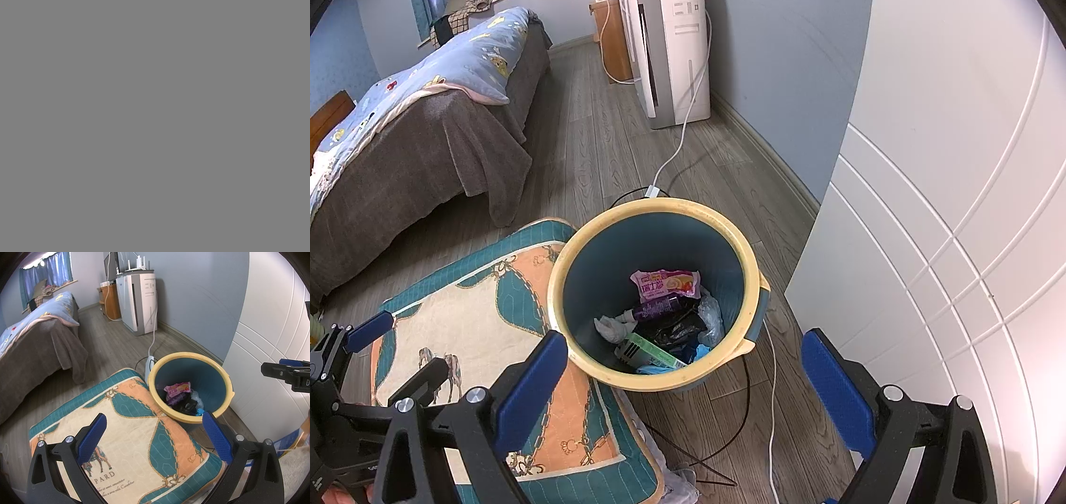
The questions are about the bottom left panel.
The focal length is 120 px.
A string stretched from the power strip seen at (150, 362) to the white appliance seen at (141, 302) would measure 55.8 centimeters.
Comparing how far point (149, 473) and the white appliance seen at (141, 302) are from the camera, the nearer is point (149, 473).
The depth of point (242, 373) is 40.9 centimeters.
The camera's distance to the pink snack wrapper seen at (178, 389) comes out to 50.6 centimeters.
